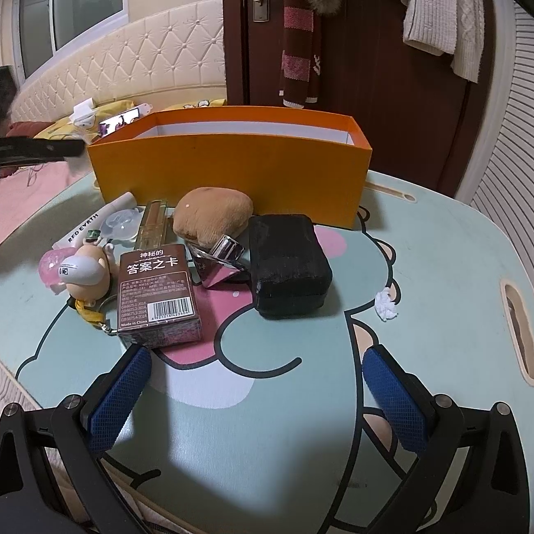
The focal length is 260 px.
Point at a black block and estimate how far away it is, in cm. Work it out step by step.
Location: (291, 271)
Edge pixels: (250, 267), (328, 262)
Apparent span = √((328 - 250)² + (267 - 262)²) = 78 px
Physical span ≈ 3.8 cm
Depth = focal length · physical span / apparent span = 260 · 3.8 / 78 = 12.7 cm
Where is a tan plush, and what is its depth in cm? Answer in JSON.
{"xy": [207, 214], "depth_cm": 15.1}
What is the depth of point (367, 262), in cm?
16.1
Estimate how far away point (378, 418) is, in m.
0.094
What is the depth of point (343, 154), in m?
0.140
